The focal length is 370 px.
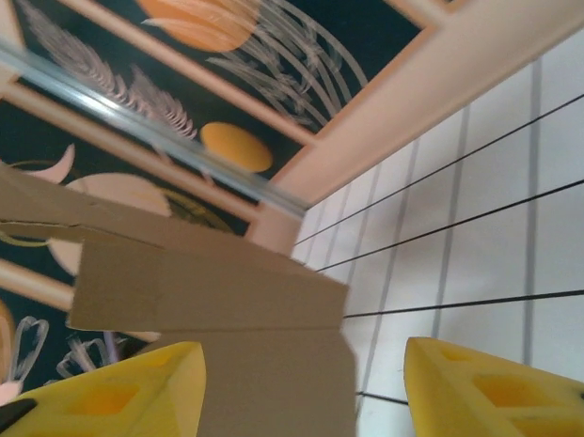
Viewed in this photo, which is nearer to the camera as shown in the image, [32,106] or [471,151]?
[471,151]

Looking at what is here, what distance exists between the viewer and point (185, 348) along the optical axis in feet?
0.278

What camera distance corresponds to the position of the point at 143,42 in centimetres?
67.7

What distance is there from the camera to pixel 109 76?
2.623ft

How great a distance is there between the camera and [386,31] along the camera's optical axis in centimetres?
50.5

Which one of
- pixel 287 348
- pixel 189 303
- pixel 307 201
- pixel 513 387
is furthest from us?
pixel 307 201

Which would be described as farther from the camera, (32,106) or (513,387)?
(32,106)

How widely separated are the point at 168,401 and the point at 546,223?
35.5 centimetres

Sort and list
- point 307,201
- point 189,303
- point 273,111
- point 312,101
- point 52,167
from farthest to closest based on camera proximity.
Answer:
point 307,201 > point 52,167 > point 273,111 > point 312,101 > point 189,303

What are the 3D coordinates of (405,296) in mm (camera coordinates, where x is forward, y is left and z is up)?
(449, -138, -95)

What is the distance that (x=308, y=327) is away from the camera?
0.260 m

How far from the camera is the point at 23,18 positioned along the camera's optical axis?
2.389 ft

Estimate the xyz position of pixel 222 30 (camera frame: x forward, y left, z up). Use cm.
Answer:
(59.6, 11.2, 30.2)

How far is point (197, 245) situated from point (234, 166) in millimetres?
757

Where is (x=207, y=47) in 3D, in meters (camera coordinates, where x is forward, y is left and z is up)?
(0.638, 0.145, 0.294)

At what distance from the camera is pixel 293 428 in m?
0.227

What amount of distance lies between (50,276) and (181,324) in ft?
2.317

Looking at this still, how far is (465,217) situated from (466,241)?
3.4 centimetres

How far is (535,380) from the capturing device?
0.067 metres

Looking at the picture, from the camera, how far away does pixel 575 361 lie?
0.834ft

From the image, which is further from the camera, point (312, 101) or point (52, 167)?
point (52, 167)

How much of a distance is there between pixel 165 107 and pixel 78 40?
199 millimetres

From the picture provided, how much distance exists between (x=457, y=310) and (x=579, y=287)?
4.49 inches
